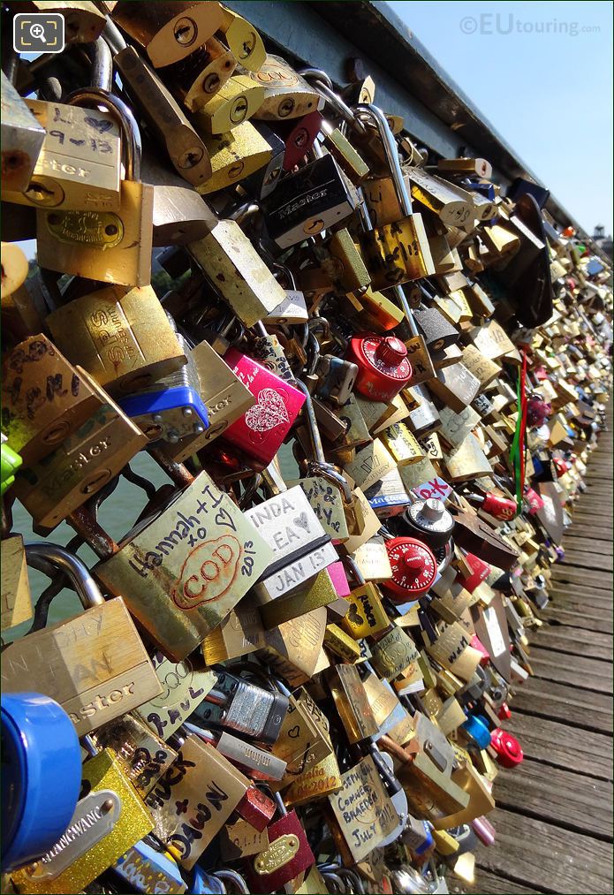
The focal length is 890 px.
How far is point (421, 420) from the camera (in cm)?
62.1
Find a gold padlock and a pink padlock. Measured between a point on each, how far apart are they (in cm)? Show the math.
Gold padlock: pixel (79, 462), depth ≈ 29.6 cm
Pink padlock: pixel (265, 410), depth ≈ 39.2 cm
Difference in the image plane ≈ 6.1 cm
Depth difference = 39.2 - 29.6 = 9.6 cm
Total distance = √(difference in the image plane² + depth difference²) = √(6.1² + 9.6²) = 11.4 cm
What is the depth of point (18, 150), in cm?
25.9
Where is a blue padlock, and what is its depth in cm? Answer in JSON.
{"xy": [170, 403], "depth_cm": 31.0}
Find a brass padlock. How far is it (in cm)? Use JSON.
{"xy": [105, 229], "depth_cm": 30.0}
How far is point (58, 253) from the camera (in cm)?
30.2
